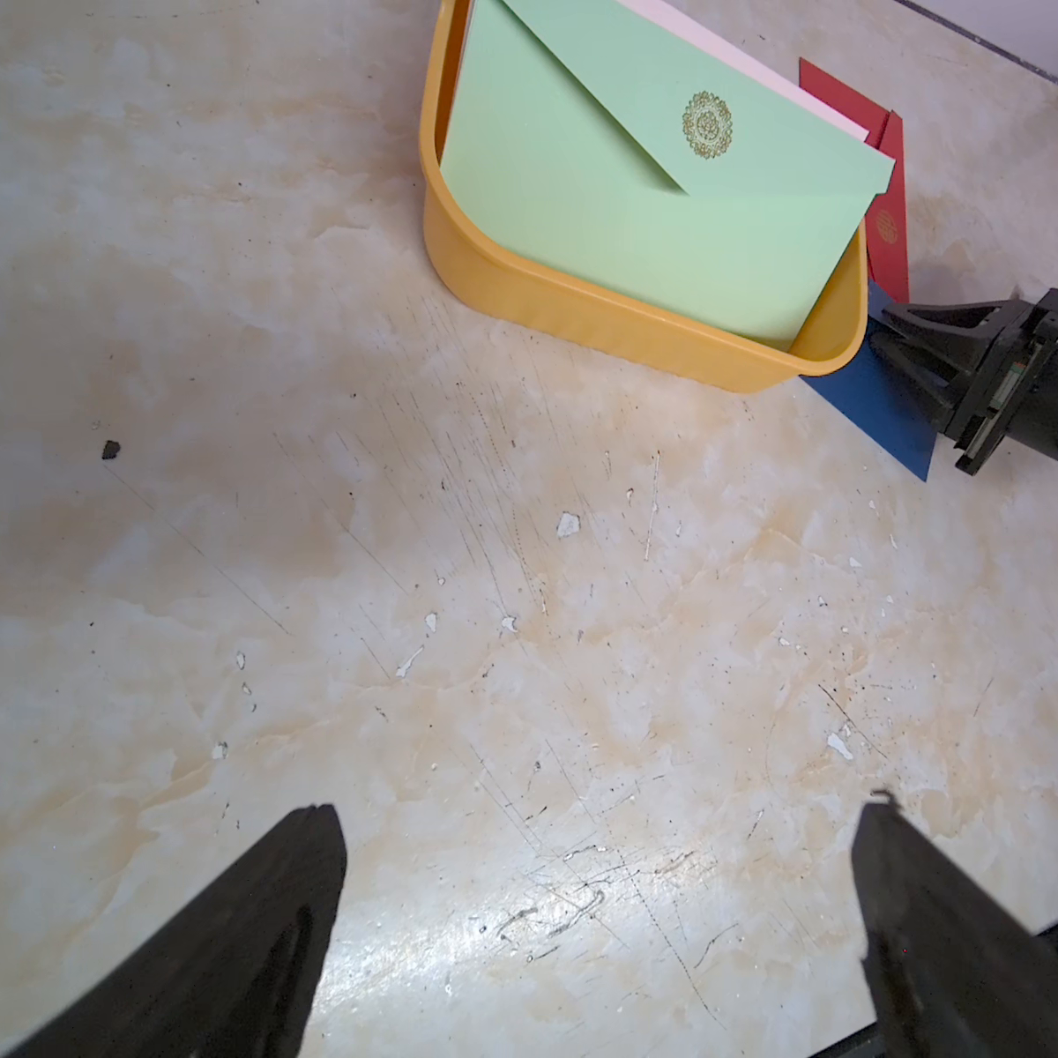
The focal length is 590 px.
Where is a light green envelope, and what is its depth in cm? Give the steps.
Location: (627, 160)
Edges: (460, 67), (828, 276)
Span in pixels = sqrt((828 - 460)^2 + (276 - 67)^2) = 423 px
True span ≈ 21.5 cm
Depth = focal length * true span / span in pixels = 590 * 21.5 / 423 = 30.0 cm
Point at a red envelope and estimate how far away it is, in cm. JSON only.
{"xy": [886, 218], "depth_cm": 46.3}
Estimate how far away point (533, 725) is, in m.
0.276
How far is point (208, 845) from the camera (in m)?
0.218
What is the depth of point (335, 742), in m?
0.241
